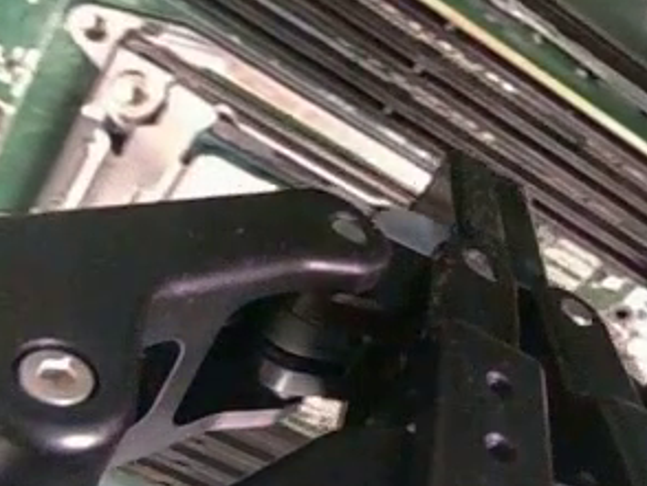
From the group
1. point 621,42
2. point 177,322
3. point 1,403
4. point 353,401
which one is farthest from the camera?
point 621,42

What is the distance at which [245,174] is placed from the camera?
0.577 feet

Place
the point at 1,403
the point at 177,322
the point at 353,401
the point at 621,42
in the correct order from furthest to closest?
the point at 621,42 → the point at 353,401 → the point at 177,322 → the point at 1,403

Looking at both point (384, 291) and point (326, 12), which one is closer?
point (384, 291)

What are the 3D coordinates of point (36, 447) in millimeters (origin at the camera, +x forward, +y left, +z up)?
(67, 21, -15)

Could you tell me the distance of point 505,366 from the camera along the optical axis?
93 millimetres

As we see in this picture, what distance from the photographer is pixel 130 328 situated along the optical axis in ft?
0.264

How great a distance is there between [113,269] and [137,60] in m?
0.091

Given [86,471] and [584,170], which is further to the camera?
[584,170]

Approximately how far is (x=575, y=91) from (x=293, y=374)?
3.27 inches

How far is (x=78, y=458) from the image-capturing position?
0.069 m

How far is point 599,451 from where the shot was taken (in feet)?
0.298

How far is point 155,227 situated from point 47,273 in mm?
15

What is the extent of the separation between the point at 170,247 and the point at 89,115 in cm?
9.1

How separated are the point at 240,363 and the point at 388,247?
24 mm

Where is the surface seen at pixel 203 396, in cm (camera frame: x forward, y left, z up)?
(10.6, 1.4, -1.8)

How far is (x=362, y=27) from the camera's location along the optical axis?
16.0cm

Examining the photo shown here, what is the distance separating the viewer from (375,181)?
17.9cm

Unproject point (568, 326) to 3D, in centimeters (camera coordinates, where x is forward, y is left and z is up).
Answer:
(11.7, -3.4, -1.1)

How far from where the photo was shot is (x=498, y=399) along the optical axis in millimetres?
87

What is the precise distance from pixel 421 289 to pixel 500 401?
0.104ft

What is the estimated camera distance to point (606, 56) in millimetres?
153

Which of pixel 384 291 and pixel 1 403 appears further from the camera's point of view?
pixel 384 291
